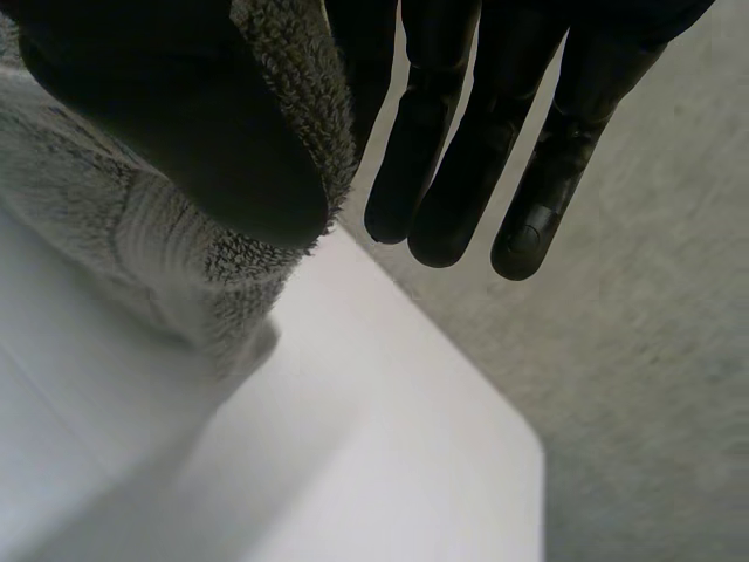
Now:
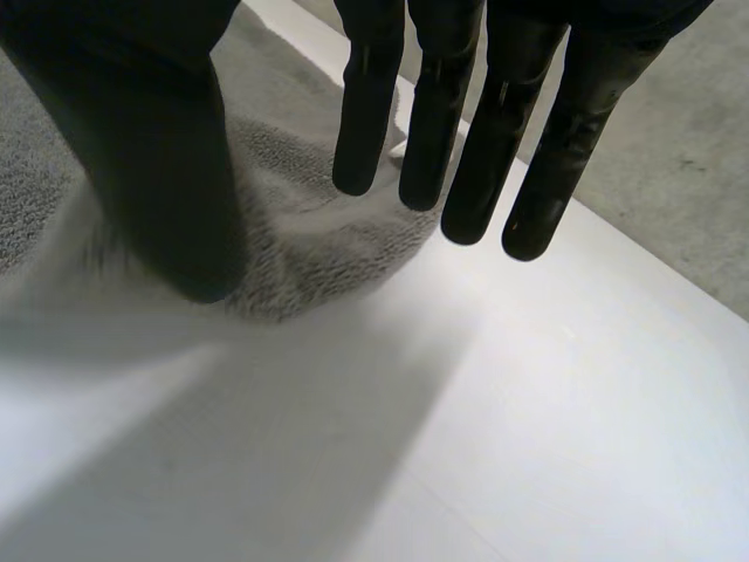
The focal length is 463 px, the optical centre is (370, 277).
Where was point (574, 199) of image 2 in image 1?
[409, 299]
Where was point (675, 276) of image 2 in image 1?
[473, 374]
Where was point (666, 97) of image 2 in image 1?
[479, 237]
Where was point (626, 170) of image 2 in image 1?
[449, 284]
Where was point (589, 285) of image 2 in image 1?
[376, 383]
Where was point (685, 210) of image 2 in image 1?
[486, 323]
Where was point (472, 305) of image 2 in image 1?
[255, 399]
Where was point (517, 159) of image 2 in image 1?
[370, 259]
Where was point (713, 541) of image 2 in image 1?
out of view
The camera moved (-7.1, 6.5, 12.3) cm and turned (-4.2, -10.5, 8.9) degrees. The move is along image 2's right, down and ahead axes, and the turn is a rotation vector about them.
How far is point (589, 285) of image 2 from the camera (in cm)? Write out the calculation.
In image 1: (376, 383)
Lens distortion: small
Corrected for the turn = (376, 383) rotated by (4.2, 10.5, -8.9) degrees = (475, 341)
Shift in x = 475 - 589 = -114 px
Pixels from centre = 475 - 370 = 105 px
Depth = (focal length * move right - pixels from centre * move ahead) / shift = (463 * (-7.1) - 105 * 12.3) / (-114) = (-3287.3 - 1291.5) / (-114) = -4578.8 / (-114) = 40.2 cm
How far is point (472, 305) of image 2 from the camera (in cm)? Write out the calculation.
In image 1: (255, 399)
Lens distortion: small
Corrected for the turn = (255, 399) rotated by (4.2, 10.5, -8.9) degrees = (360, 370)
Shift in x = 360 - 472 = -112 px
Pixels from centre = 360 - 370 = -10 px
Depth = (focal length * move right - pixels from centre * move ahead) / shift = (463 * (-7.1) - (-10) * 12.3) / (-112) = (-3287.3 - (-123)) / (-112) = -3164.3 / (-112) = 28.3 cm
